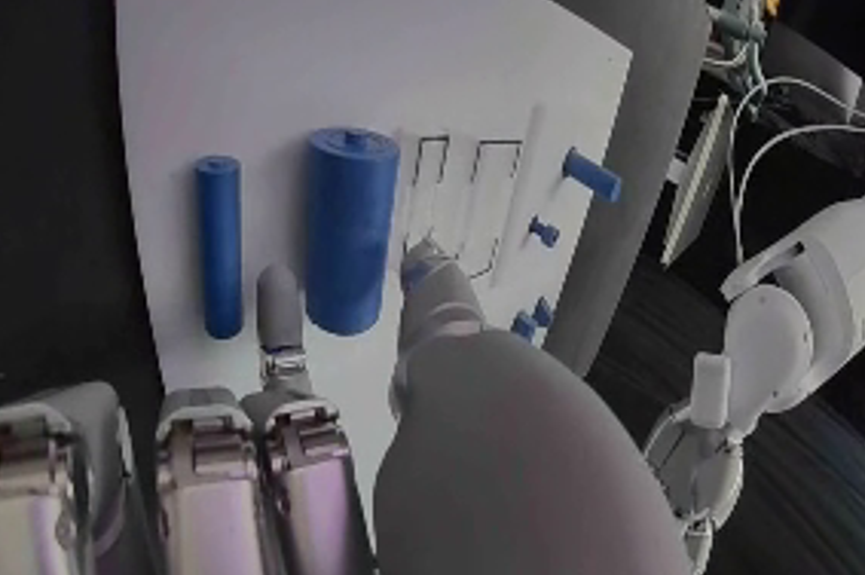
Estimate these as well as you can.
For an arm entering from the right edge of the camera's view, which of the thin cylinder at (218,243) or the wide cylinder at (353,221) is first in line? The wide cylinder
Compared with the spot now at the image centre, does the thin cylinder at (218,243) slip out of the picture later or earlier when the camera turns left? Later
